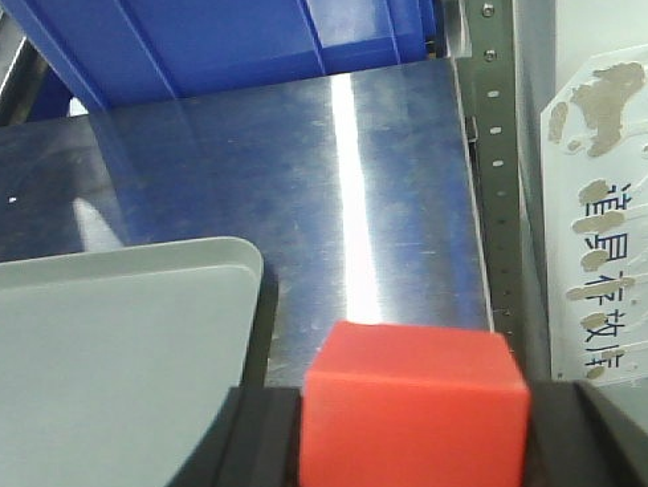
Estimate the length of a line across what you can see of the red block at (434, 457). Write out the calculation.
Real size ≈ 3.3 cm
Endpoints: (301, 446), (521, 465)
Apparent size = √((521 - 301)² + (465 - 446)²) = 221 px
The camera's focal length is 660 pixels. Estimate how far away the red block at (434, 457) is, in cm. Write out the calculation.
Depth = focal length · real size / apparent size = 660 · 3.3 / 221 = 9.9 cm
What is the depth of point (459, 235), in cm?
39.6
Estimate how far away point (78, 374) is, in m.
0.37
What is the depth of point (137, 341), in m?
0.38
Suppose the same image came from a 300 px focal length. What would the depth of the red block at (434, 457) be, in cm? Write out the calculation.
Depth = focal length · real size / apparent size = 300 · 3.3 / 221 = 4.5 cm
